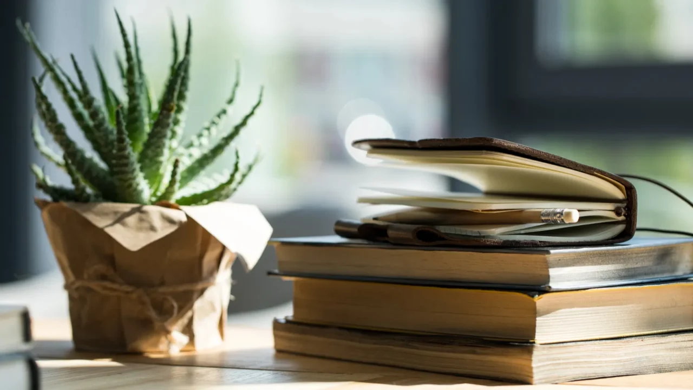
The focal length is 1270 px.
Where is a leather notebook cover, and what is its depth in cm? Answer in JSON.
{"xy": [450, 239], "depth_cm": 64.4}
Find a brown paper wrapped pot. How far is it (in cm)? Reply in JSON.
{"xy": [150, 271], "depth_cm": 71.0}
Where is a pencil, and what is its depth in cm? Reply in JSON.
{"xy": [482, 216], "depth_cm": 66.2}
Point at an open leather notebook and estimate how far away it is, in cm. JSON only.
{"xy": [501, 200], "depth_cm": 65.1}
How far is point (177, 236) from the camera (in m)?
0.706
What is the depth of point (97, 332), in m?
0.722
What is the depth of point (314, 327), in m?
0.702
